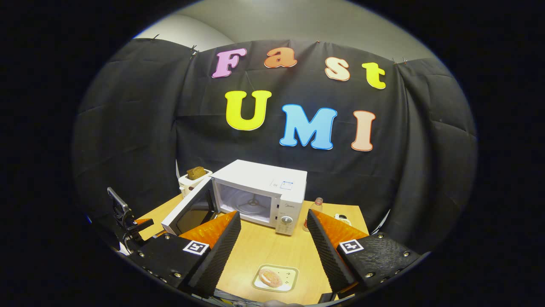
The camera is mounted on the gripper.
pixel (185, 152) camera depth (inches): 37.2
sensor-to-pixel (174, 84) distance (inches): 31.5
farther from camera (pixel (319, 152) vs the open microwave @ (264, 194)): pixel (319, 152)
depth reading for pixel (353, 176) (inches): 32.1
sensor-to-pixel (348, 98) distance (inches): 28.8
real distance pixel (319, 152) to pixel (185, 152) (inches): 39.9
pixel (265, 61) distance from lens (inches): 30.3
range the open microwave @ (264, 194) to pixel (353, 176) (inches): 26.2
